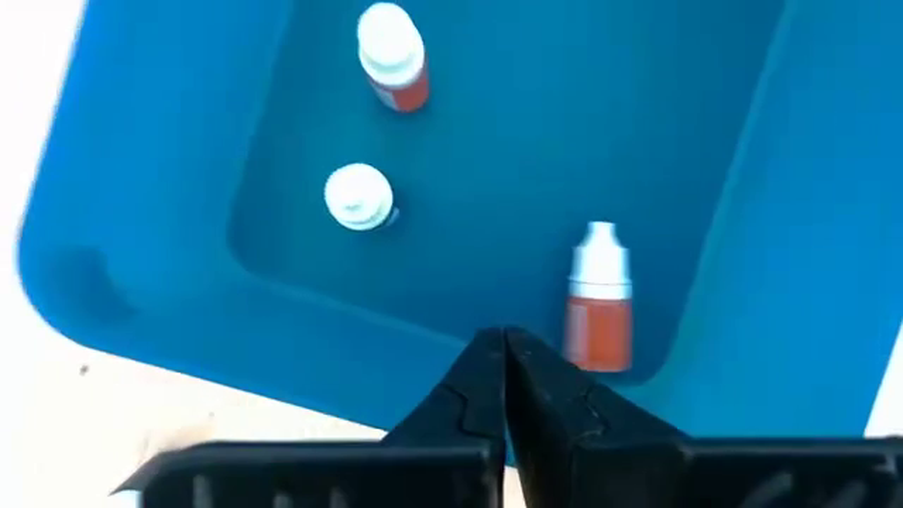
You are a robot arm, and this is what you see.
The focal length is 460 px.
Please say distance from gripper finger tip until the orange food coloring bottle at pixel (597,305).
It measures 0.059 m.
